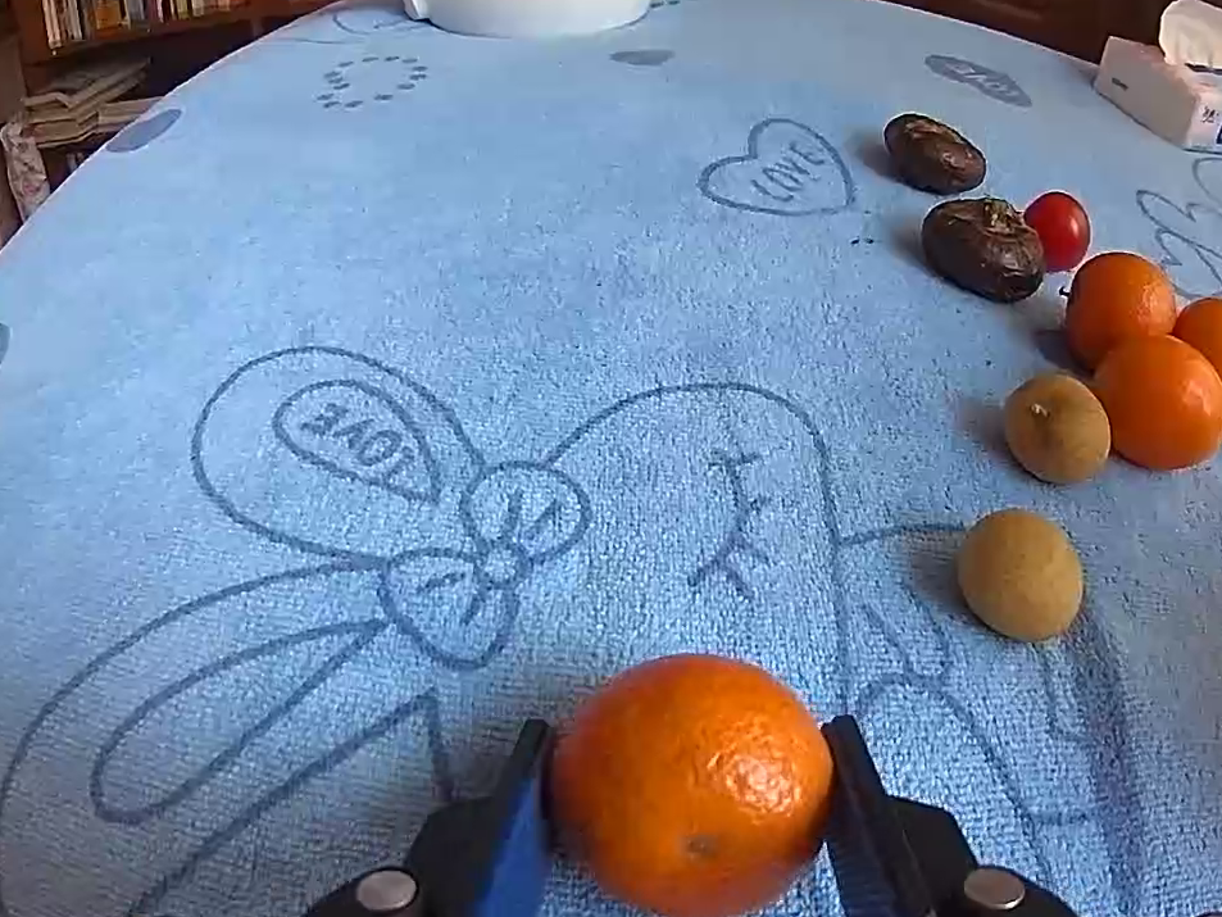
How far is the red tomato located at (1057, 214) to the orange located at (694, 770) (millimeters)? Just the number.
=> 240
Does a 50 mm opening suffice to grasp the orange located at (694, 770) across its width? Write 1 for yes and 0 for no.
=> 1
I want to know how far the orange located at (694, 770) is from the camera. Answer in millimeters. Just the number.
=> 97
